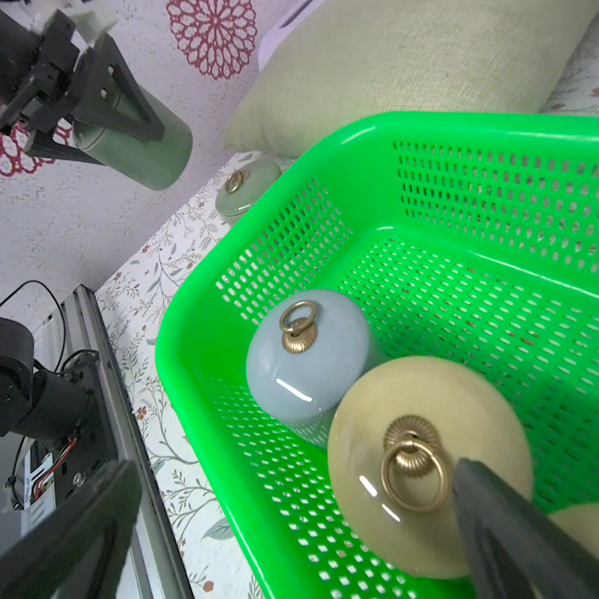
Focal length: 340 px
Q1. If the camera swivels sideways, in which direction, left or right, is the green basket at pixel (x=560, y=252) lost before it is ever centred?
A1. Left.

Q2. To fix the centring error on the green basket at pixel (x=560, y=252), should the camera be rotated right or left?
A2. Right.

